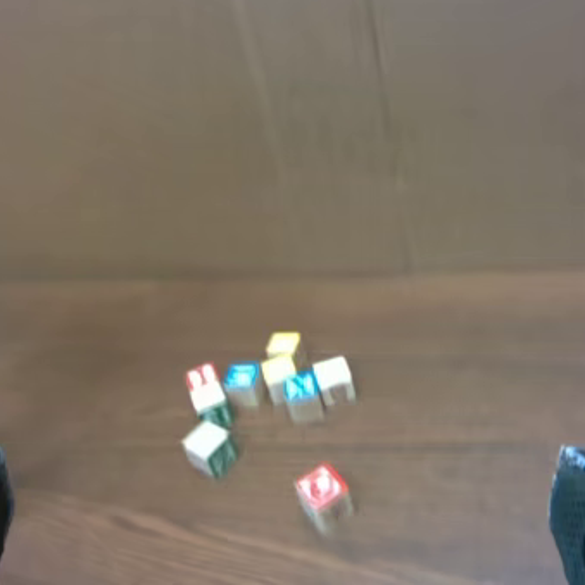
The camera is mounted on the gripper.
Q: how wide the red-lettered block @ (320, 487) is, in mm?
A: 35 millimeters
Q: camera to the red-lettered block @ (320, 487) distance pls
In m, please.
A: 0.415 meters
